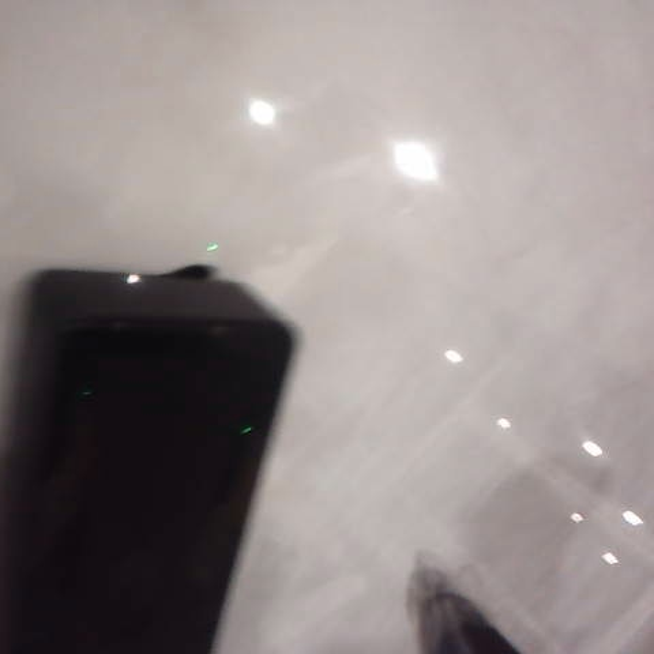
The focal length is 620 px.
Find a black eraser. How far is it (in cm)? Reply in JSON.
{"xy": [141, 448], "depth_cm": 11.8}
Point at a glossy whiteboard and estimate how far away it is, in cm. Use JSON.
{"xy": [448, 300], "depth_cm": 17.6}
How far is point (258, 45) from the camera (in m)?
0.125
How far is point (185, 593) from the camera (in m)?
0.139
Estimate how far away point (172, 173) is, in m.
0.128
